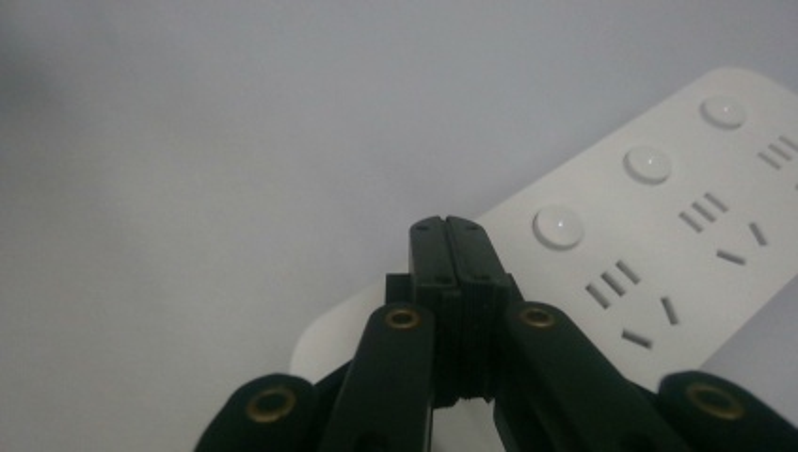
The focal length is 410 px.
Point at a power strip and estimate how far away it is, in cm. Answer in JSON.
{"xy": [644, 240], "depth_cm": 12.4}
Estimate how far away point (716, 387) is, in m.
0.055
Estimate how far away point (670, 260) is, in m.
0.121
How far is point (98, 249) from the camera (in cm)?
15.5
